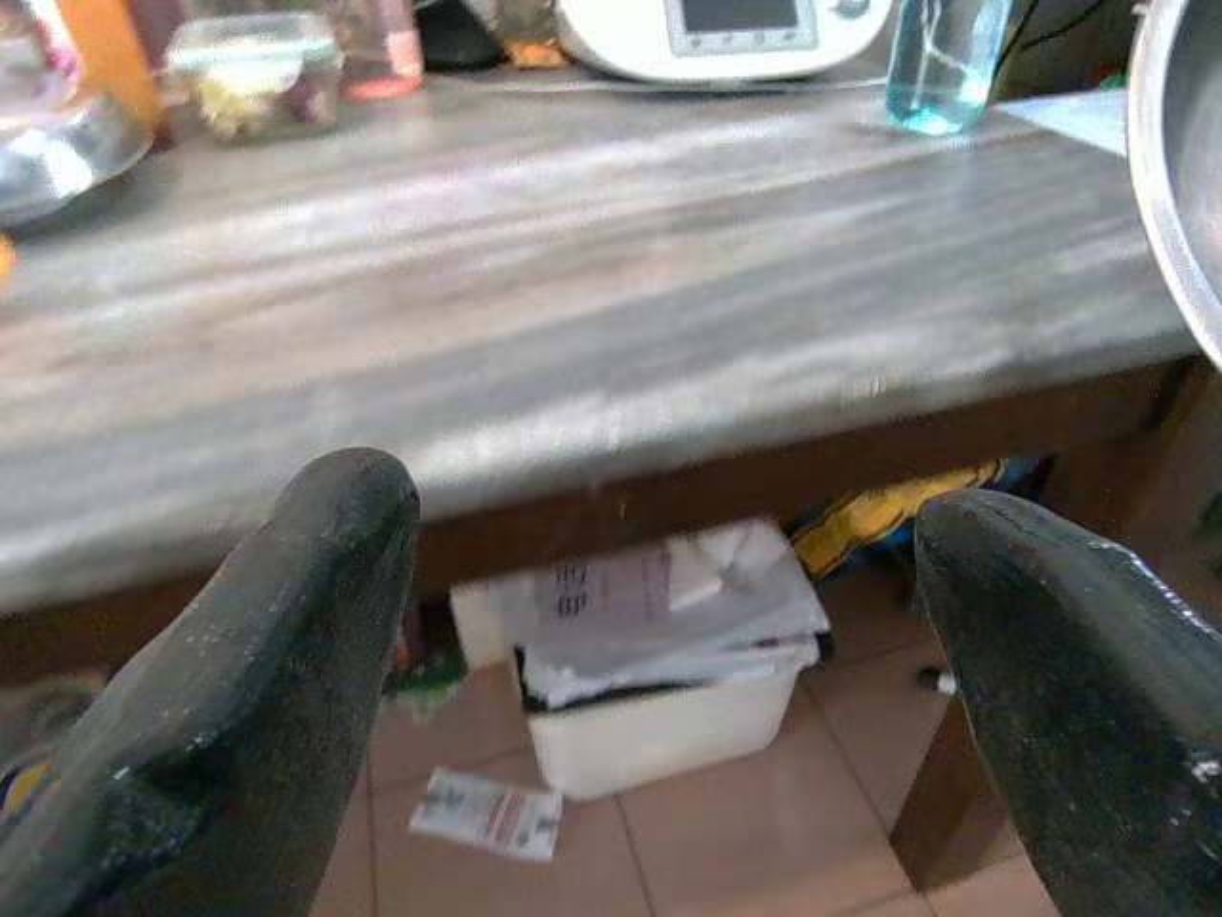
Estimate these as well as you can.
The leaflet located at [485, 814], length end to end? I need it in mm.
155 mm
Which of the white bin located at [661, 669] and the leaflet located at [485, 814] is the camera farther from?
the leaflet
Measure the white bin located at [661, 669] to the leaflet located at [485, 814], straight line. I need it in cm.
29.1 cm
